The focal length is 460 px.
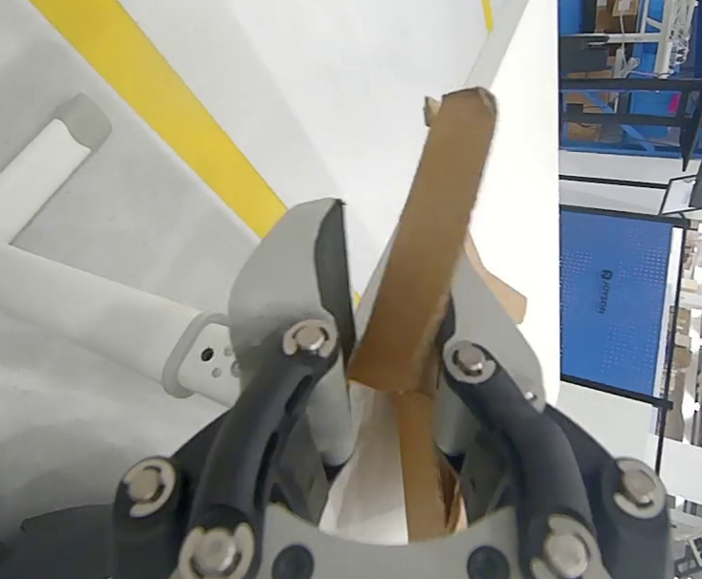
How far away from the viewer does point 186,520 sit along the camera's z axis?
3.03 inches

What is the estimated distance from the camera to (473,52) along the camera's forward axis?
71.42 inches

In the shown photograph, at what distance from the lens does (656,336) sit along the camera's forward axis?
130.95 inches

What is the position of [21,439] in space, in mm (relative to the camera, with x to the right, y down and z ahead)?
(-435, 197, 645)

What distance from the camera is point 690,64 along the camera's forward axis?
2.46 m

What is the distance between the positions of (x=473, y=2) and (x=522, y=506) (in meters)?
2.12

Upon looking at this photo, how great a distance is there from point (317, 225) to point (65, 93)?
0.66 m

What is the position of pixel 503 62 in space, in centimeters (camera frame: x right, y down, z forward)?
(7.9, -11.8, 22.1)

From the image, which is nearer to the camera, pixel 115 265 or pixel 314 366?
pixel 314 366

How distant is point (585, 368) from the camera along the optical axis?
3.46 meters

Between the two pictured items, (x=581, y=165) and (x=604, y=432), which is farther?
(x=581, y=165)

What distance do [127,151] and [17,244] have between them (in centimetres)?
19.7

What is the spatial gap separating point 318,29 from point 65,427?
0.90 metres

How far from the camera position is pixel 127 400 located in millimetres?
770

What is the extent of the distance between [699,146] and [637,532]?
121.63 inches

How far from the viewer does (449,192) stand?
0.364 feet

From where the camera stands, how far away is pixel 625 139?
306.9 centimetres

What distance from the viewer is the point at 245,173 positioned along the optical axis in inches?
35.81

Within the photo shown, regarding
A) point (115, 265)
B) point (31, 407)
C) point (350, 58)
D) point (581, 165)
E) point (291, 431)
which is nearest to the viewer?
point (291, 431)

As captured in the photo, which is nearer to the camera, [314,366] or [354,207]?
[314,366]

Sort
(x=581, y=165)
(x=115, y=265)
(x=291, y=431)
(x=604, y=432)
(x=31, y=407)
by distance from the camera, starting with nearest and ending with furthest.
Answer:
(x=291, y=431), (x=31, y=407), (x=115, y=265), (x=604, y=432), (x=581, y=165)

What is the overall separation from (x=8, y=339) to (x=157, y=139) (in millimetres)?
348

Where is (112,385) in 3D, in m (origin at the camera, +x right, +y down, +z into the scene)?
(-0.363, 0.145, 0.742)
